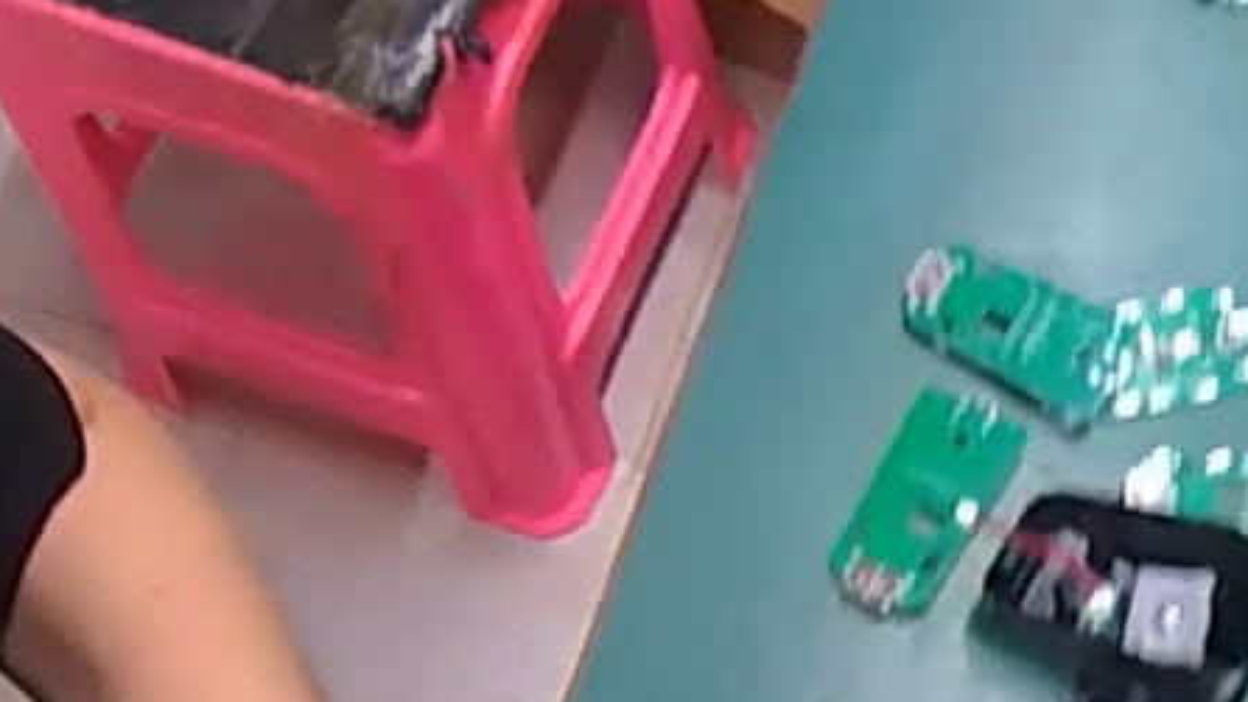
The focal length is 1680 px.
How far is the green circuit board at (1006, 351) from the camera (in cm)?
45.6
